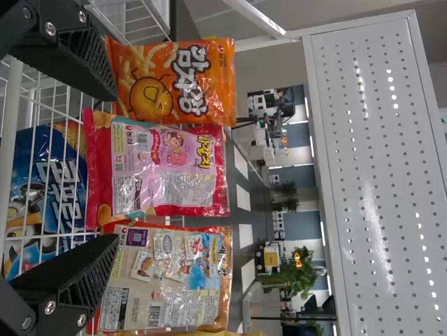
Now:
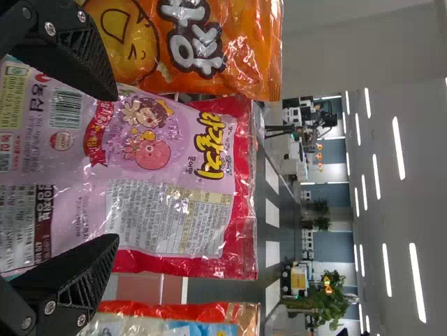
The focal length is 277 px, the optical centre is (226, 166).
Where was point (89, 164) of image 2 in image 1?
[153, 165]
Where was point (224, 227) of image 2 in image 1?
[212, 191]
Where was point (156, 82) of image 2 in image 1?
[171, 119]
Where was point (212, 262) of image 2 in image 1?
[208, 208]
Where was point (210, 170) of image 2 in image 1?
[204, 164]
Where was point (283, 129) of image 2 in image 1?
[248, 120]
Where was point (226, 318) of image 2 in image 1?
[217, 232]
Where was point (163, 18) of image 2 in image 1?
[175, 89]
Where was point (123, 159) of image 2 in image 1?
[167, 162]
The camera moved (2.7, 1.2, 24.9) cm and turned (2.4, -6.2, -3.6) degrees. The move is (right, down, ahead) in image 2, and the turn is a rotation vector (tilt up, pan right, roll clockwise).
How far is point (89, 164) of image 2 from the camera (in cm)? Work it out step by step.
In image 1: (153, 165)
Lens distortion: small
Corrected for the turn = (153, 165) rotated by (-2.4, 6.2, 3.6) degrees = (184, 173)
Shift in x = 184 - 89 = 95 px
Pixels from centre = 184 - 226 = -42 px
Depth = (focal length * move right - pixels from centre * move ahead) / shift = (277 * 2.7 - (-42) * 24.9) / 95 = (747.9 - (-1045.8)) / 95 = 1793.7 / 95 = 18.9 cm
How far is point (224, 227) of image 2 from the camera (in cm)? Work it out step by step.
In image 1: (212, 191)
Lens distortion: small
Corrected for the turn = (212, 191) rotated by (-2.4, 6.2, 3.6) degrees = (240, 203)
Shift in y = 203 - 227 = -24 px
Pixels from centre = 203 - 166 = 37 px
Depth = (focal length * move down - pixels from centre * move ahead) / shift = (277 * 1.2 - 37 * 24.9) / (-24) = (332.4 - 921.3) / (-24) = -588.9 / (-24) = 24.5 cm
